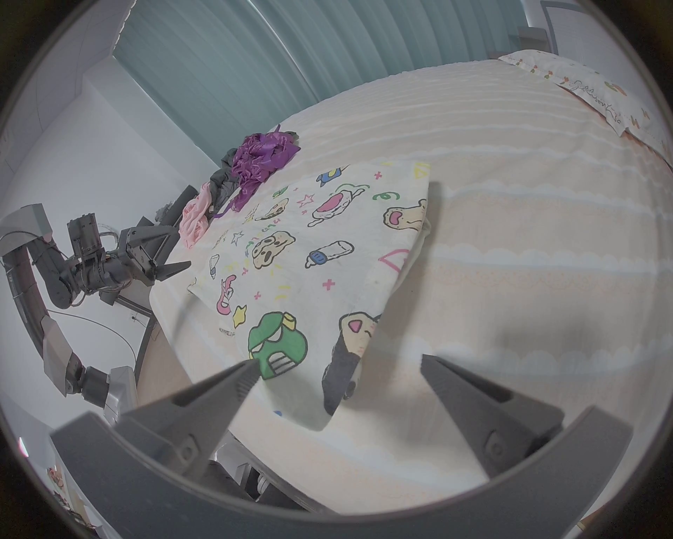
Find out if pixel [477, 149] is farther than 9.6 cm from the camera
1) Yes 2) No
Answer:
1
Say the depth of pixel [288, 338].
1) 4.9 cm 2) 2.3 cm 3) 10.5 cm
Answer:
3
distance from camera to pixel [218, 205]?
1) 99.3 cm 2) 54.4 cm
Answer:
2
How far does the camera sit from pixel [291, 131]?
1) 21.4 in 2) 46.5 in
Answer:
1
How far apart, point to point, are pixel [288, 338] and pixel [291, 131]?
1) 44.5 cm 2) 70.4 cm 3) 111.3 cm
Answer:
2
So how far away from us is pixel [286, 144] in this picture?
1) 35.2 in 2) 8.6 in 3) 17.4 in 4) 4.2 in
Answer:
3
